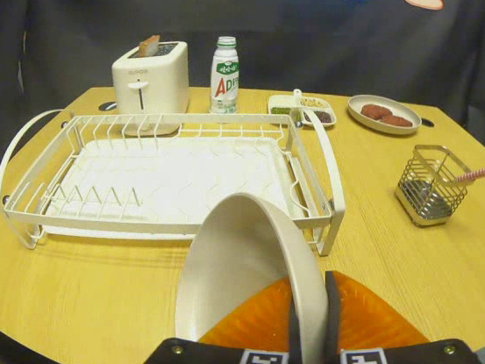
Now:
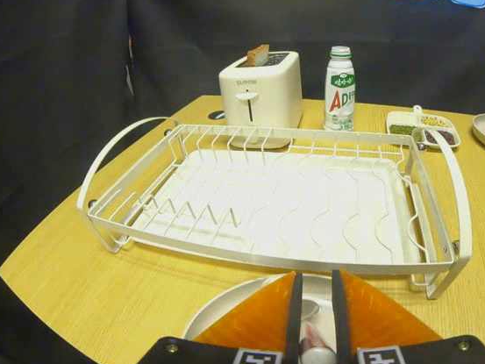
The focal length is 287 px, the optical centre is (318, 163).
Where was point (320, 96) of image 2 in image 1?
[206, 83]
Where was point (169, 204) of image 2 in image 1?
[76, 191]
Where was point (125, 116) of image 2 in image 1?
[17, 112]
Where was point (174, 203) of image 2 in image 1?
[80, 189]
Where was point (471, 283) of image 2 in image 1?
[356, 240]
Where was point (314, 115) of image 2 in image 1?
[200, 101]
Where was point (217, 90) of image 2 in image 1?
[108, 81]
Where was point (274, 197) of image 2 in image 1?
[169, 178]
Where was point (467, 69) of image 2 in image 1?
[346, 57]
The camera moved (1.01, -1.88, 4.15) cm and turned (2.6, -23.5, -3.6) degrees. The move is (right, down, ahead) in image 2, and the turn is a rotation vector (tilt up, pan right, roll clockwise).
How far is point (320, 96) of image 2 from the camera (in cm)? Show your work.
Match in image 1: (206, 83)
Lens distortion: too large to triangulate
Estimated depth ≈ 86.1 cm
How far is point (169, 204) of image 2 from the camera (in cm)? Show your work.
Match in image 1: (76, 191)
Lens distortion: too large to triangulate
Estimated depth ≈ 37.1 cm
